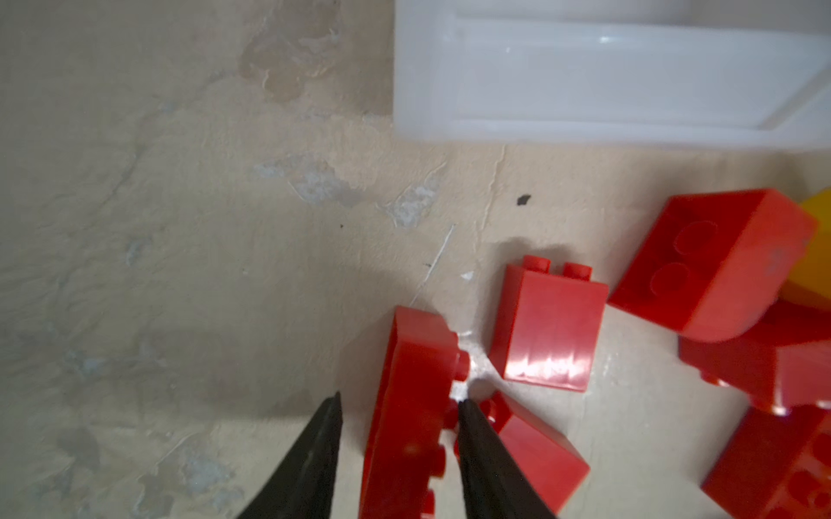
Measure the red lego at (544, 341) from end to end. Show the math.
Real span ~ 3.8 cm
Edges: (536, 384), (558, 275)
Span in pixels = sqrt((558 - 536)**2 + (384 - 275)**2) = 111 px
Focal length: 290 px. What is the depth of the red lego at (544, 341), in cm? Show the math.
Depth = focal length * real span / span in pixels = 290 * 3.8 / 111 = 9.9 cm
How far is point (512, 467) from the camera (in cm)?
6.7
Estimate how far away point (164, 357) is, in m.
0.115
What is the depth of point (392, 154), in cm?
11.1
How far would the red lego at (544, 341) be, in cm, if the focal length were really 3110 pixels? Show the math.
Depth = focal length * real span / span in pixels = 3110 * 3.8 / 111 = 106.5 cm
